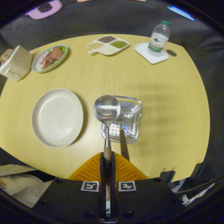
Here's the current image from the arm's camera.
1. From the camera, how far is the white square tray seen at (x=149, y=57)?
around 350 millimetres
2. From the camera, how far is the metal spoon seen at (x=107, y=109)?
around 175 millimetres
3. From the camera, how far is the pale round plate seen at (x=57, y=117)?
around 315 millimetres
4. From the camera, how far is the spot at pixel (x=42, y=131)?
around 304 millimetres
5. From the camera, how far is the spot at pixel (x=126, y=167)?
around 95 millimetres
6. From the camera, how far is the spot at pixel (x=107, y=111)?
around 175 millimetres
